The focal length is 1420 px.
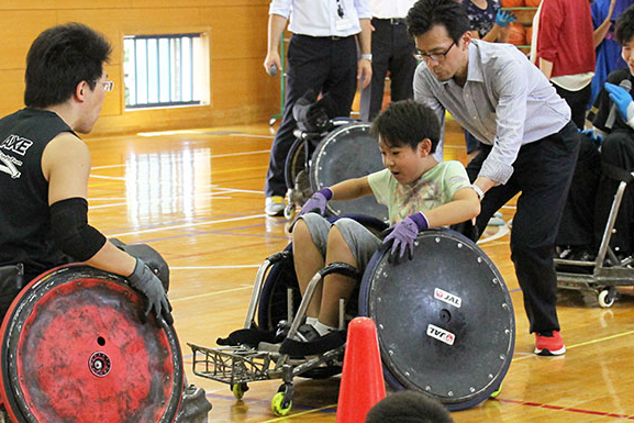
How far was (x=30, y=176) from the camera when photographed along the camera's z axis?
410cm

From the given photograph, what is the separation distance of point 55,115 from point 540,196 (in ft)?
6.73

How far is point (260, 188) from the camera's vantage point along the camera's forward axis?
10443 millimetres

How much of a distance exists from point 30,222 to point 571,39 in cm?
502

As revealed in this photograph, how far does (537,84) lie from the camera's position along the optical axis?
5378mm

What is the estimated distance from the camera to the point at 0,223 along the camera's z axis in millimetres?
4106

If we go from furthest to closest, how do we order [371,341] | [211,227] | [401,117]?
[211,227]
[401,117]
[371,341]

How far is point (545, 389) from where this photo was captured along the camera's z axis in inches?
195

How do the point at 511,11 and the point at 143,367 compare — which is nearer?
the point at 143,367

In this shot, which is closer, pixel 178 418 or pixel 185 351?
pixel 178 418

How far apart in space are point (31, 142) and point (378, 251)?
120cm

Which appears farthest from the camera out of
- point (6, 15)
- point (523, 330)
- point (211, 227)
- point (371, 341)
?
point (6, 15)

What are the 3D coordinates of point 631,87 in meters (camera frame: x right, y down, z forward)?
(1.48, -0.59, 6.69)

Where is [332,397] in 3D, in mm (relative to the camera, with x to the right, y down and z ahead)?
(54, 649, 4941)

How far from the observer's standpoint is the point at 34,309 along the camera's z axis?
13.0ft

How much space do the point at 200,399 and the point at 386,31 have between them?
5623 mm

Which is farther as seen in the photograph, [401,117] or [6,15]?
[6,15]

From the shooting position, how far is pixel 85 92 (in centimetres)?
421

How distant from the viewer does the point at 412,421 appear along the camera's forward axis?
2.60 metres

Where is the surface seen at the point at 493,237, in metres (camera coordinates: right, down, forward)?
(1.03, 0.15, 8.20)

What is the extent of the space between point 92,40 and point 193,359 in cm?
115

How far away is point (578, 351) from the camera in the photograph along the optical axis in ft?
18.2

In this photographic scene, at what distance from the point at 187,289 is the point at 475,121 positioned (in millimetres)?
1930
